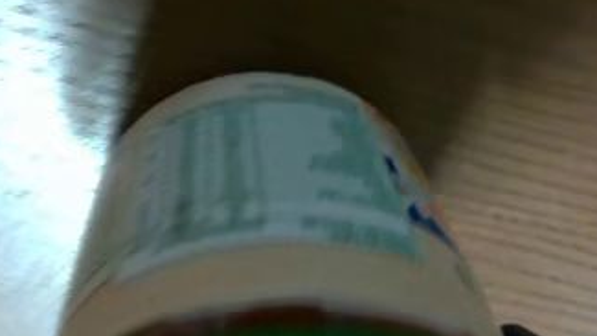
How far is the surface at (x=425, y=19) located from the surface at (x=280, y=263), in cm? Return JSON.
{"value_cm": 6.3}

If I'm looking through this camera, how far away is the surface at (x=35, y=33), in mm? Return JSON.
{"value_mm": 103}

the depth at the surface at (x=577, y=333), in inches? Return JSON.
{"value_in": 6.6}

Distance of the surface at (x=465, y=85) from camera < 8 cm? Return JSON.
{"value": false}

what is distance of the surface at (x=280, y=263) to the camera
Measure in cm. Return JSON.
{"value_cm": 6.7}

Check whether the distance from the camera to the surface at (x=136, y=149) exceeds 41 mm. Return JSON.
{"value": true}

